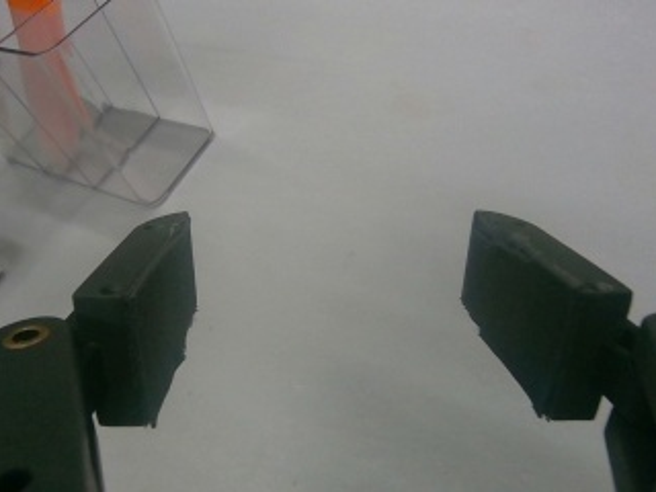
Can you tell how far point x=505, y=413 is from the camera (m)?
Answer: 0.146
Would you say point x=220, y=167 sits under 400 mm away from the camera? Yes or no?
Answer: yes
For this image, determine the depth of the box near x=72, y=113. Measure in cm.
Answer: 16.8
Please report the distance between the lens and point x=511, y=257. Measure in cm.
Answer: 8.7
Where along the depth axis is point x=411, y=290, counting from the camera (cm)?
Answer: 17.5
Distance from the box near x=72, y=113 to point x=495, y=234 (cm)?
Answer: 16.2
